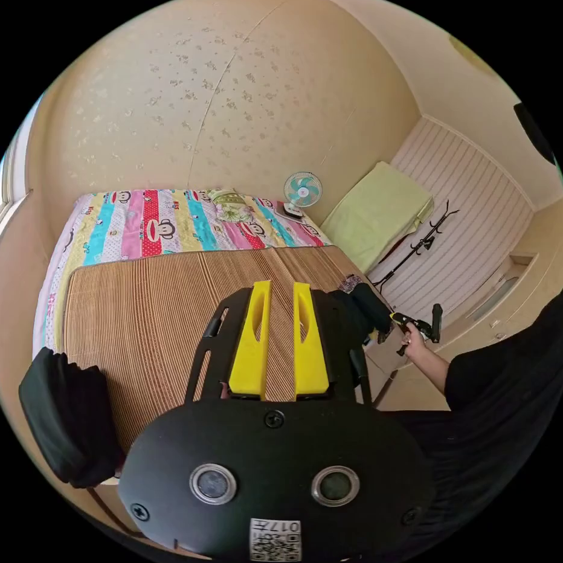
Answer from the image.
- How far away from the viewer does the spot at <350, 149> sit?
- 1.45 meters.
- How far away from the viewer does the spot at <173, 331> sit?
- 0.55 meters.
- How far away from the viewer does the spot at <310, 156> sit?
- 1.40 meters.
- How far away from the viewer does the spot at <386, 174> sit?
- 1.67 meters.
- How far away from the viewer does the spot at <360, 179> sit?
- 1.91 meters.
- How far away from the viewer does the spot at <284, 147> sit?
- 1.22 meters.
- Is the spot at <407, 204> more than 0.88 meters from where the picture was taken?
- Yep.
